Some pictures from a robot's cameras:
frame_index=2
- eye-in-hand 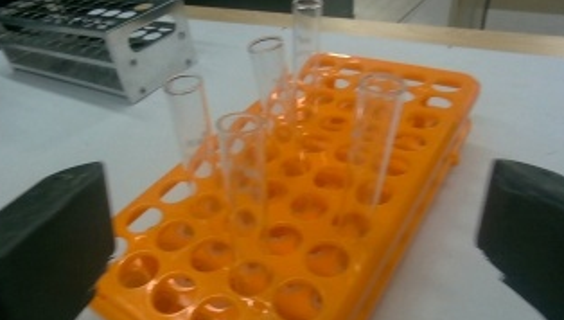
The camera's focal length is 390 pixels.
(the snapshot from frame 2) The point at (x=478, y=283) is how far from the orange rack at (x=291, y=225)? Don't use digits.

ten centimetres

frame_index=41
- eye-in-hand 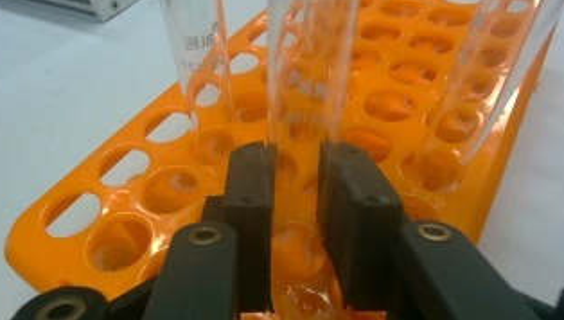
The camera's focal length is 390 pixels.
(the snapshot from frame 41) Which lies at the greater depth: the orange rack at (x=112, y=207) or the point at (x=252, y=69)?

the point at (x=252, y=69)

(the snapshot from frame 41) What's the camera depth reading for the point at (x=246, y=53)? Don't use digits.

eighteen centimetres

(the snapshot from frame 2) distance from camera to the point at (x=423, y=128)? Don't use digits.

twenty-three centimetres

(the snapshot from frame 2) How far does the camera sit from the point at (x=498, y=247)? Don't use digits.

eight centimetres

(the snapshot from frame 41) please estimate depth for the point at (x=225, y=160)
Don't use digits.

thirteen centimetres

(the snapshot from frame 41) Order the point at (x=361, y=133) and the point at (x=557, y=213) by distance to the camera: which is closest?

the point at (x=361, y=133)

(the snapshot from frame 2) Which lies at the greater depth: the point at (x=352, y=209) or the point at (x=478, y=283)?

the point at (x=478, y=283)

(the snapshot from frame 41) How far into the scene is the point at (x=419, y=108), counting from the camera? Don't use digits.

fourteen centimetres

